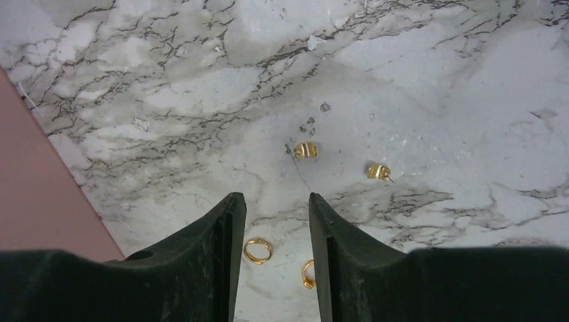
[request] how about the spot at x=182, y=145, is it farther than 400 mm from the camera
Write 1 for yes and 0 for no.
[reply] 0
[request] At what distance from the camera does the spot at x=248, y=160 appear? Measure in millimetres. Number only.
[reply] 193
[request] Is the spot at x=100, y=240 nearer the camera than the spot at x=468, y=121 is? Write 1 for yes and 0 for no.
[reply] 0
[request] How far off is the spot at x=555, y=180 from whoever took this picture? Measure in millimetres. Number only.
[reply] 176
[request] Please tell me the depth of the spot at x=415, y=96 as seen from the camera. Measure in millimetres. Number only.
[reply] 168
